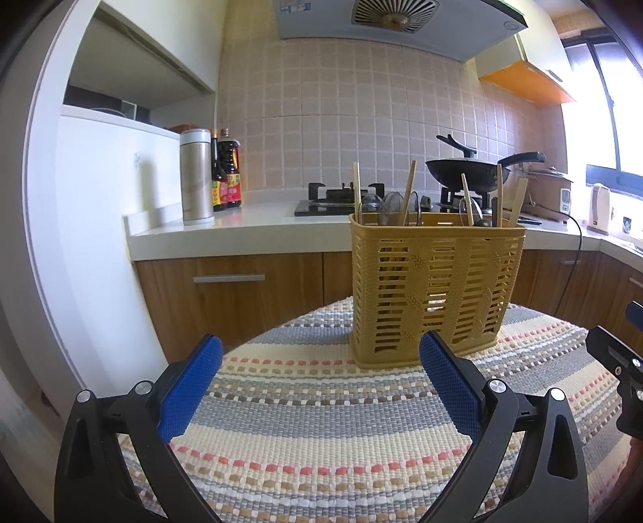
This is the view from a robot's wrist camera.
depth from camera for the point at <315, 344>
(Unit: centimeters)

27.8 centimeters

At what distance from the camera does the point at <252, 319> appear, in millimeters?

471 millimeters

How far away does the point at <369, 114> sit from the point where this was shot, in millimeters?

857 millimeters

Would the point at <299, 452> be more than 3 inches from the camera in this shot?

Yes

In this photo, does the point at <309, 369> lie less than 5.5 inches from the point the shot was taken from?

No

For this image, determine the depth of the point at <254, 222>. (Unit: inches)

17.0 inches

